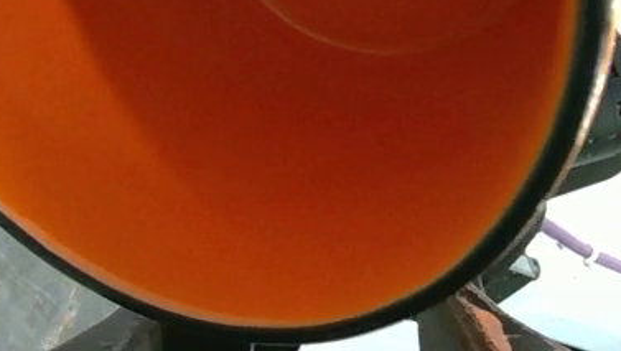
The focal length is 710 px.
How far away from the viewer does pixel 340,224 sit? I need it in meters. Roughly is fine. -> ~0.10 meters
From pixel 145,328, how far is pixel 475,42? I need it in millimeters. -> ~68 millimeters
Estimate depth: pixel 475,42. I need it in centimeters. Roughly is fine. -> ~12 centimeters
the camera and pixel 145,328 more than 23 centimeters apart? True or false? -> False
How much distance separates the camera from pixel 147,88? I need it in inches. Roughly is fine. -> ~4 inches
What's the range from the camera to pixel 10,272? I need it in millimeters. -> ~528 millimeters
